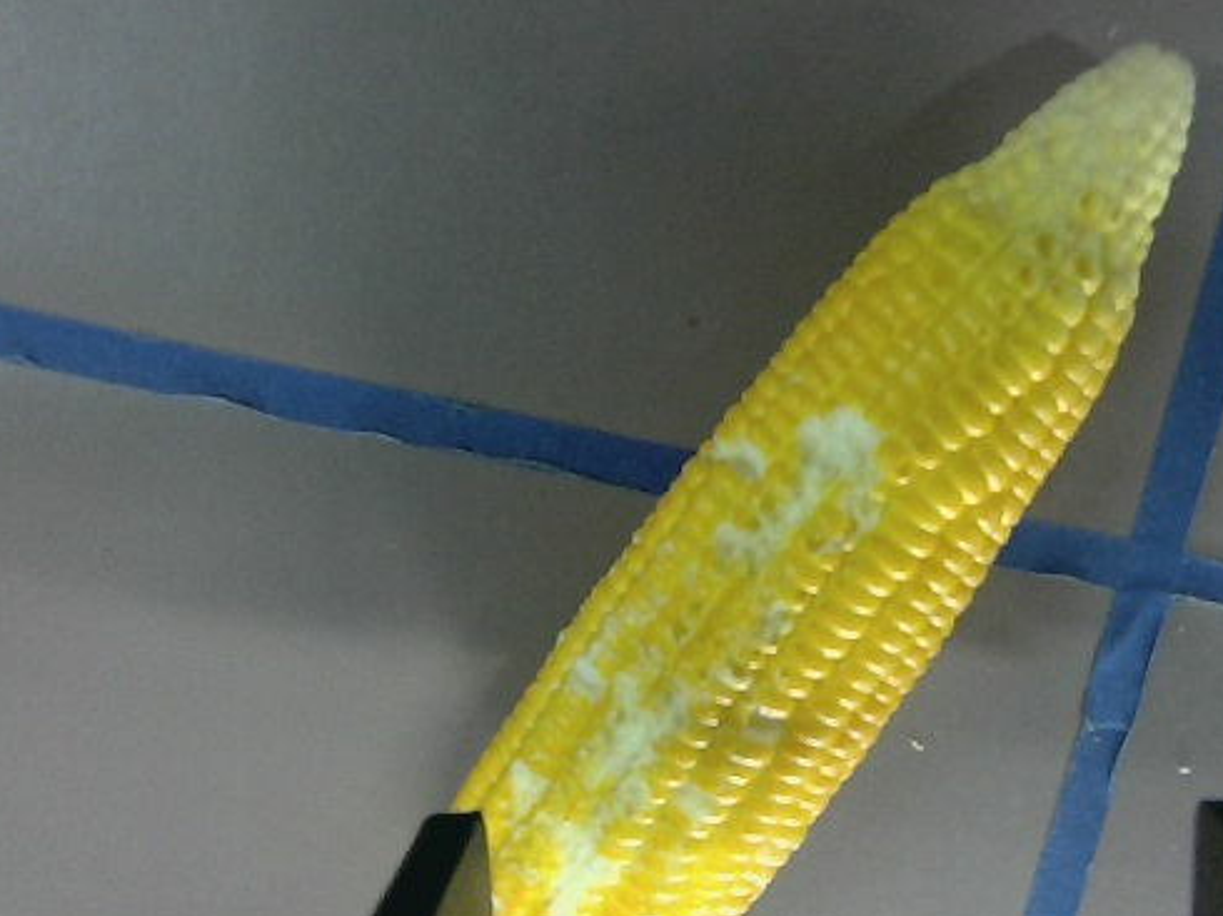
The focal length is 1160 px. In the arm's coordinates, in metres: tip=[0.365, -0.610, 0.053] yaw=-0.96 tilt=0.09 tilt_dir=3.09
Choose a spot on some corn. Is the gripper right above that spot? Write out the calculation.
Corn: pixel (717, 687)
Spot straight below the gripper: (831, 771)
Error right in the image: about -0.017 m
Error up in the image: about 0.016 m
Image right, in the arm's axes = (cos(yaw), sin(yaw)) = (cos(-0.96), sin(-0.96)) = (0.574, -0.819)
Image up, in the arm's axes = (-sin(yaw), cos(yaw)) = (0.819, 0.574)
Move = error right * image right + error up * image up = -0.017 * (0.574, -0.819) + 0.016 * (0.819, 0.574) = (0.003, 0.023) m
New position = tip + move = (0.365, -0.610) + (0.003, 0.023) = (0.368, -0.587) m
Length of the move = sqrt(0.003^2 + 0.023^2) = 0.023 m
Lined up (within 0.02 m)? 0.023 >= 0.02, so no
